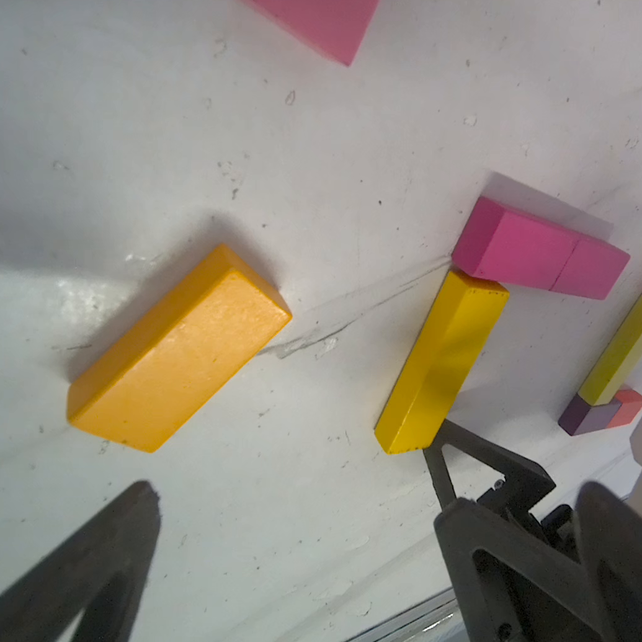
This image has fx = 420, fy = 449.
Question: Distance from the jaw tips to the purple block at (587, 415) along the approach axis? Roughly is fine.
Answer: Something like 18 centimeters.

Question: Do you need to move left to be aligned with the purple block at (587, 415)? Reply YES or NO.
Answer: NO

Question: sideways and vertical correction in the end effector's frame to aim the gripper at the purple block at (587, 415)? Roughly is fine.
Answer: Move the gripper 17 centimeters right and 15 centimeters down.

